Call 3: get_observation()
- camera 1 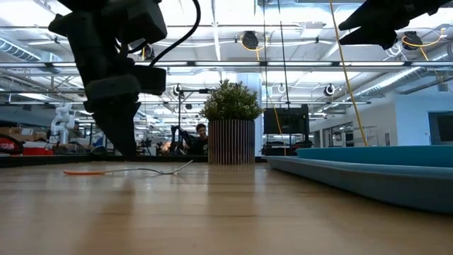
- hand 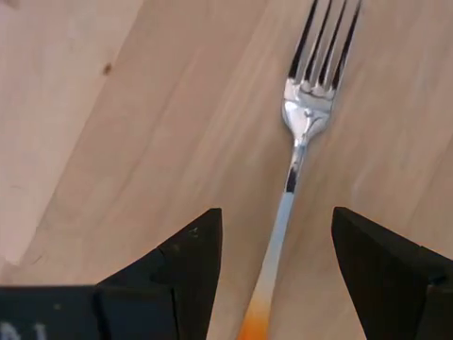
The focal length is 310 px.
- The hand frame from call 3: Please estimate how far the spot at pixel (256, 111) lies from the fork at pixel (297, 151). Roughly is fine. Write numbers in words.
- Two centimetres
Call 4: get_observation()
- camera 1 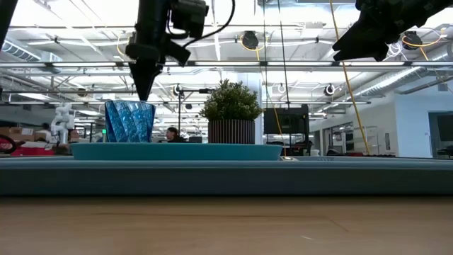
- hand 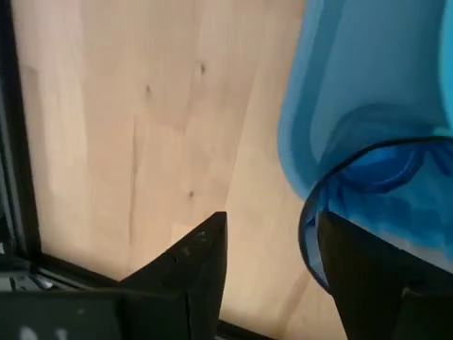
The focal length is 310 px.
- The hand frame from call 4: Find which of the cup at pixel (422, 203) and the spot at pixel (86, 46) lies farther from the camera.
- The spot at pixel (86, 46)
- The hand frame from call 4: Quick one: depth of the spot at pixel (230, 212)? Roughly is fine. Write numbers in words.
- Twenty-six centimetres
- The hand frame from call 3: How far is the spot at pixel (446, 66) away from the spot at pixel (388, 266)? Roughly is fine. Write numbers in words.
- Ten centimetres
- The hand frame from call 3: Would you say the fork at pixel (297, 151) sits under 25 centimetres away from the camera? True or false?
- True
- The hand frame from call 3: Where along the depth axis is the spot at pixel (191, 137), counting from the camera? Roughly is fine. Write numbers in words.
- Twelve centimetres
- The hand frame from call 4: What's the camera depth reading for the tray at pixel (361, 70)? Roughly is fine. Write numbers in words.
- Nineteen centimetres
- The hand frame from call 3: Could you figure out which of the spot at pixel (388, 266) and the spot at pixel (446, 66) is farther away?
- The spot at pixel (446, 66)
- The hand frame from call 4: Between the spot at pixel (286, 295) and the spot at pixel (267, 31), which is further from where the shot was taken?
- The spot at pixel (286, 295)
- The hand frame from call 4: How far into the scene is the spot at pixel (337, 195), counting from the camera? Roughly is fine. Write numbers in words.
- Twenty-two centimetres
